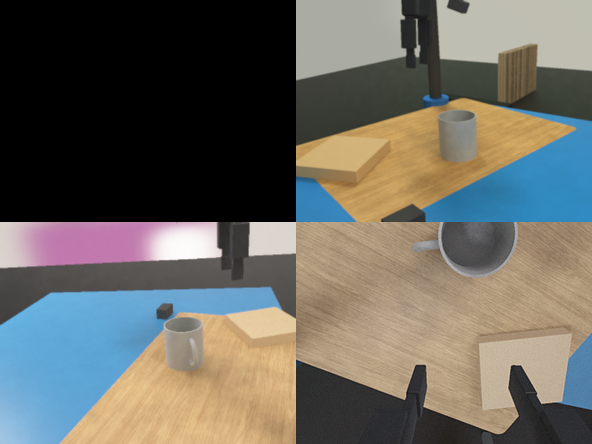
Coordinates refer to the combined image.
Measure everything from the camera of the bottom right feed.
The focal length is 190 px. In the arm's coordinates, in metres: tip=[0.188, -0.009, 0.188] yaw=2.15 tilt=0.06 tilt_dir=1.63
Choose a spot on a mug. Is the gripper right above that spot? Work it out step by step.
Mug: pixel (475, 234)
Where the gripper would land: (454, 301)
Gap right in the picture ~ 0.031 m
Gap up in the picture ~ 0.104 m
Picture right, in the arm's axes = (cos(yaw), sin(yaw)) = (cos(2.15), sin(2.15)) = (-0.547, 0.837)
Picture up, in the arm's axes = (-sin(yaw), cos(yaw)) = (-0.837, -0.547)
Move = gap right * picture right + gap up * picture up = 0.031 * (-0.547, 0.837) + 0.104 * (-0.837, -0.547) = (-0.104, -0.031) m
New position = tip + move = (0.188, -0.009) + (-0.104, -0.031) = (0.084, -0.040) m
Length of the move = sqrt((-0.104)**2 + (-0.031)**2) = 0.109 m
Lined up (within 0.02 m)? 0.109 >= 0.02, so no
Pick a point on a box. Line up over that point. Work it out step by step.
Box: pixel (533, 356)
Where the gripper would land: (454, 301)
Gap right in the picture ~ 0.140 m
Gap up in the picture ~ -0.096 m
Picture right, in the arm's axes = (cos(yaw), sin(yaw)) = (cos(2.15), sin(2.15)) = (-0.547, 0.837)
Picture up, in the arm's axes = (-sin(yaw), cos(yaw)) = (-0.837, -0.547)
Move = gap right * picture right + gap up * picture up = 0.140 * (-0.547, 0.837) + (-0.096) * (-0.837, -0.547) = (0.004, 0.170) m
New position = tip + move = (0.188, -0.009) + (0.004, 0.170) = (0.192, 0.161) m
Length of the move = sqrt(0.004**2 + 0.170**2) = 0.170 m
Lined up to begin with (within 0.02 m)? 0.170 >= 0.02, so no
